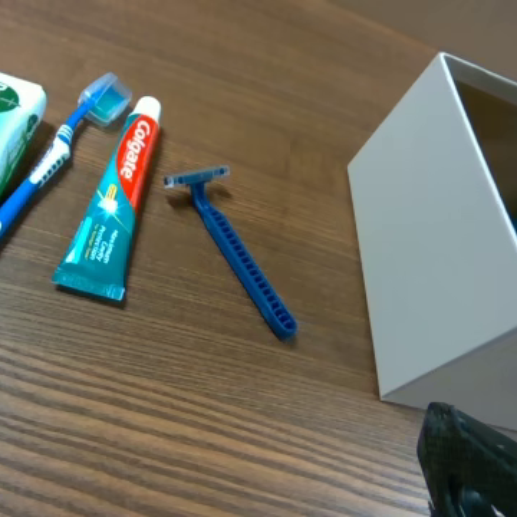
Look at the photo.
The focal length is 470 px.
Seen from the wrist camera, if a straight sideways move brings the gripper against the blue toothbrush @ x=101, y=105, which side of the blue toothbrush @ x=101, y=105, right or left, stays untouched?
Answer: left
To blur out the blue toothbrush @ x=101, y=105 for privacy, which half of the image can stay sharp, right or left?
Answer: right
